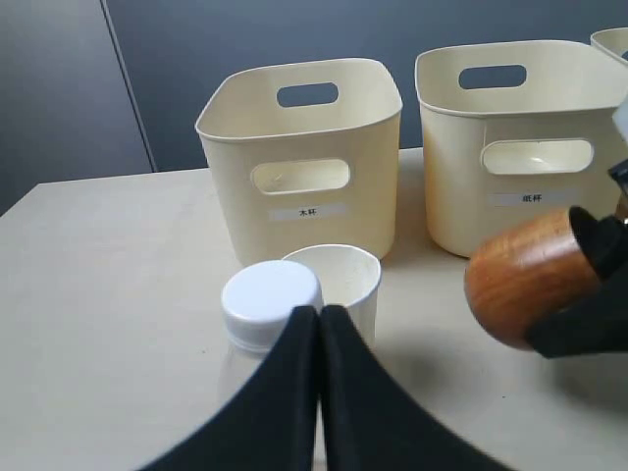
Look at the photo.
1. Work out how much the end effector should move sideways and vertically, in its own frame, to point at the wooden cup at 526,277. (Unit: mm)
Right 116 millimetres, then down 54 millimetres
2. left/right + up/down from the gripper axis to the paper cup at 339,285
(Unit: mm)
Right 17 millimetres, then down 97 millimetres
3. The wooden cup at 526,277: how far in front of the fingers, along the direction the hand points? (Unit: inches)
Approx. 5.4 inches
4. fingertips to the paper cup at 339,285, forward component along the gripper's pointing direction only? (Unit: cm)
Approx. 20.4 centimetres
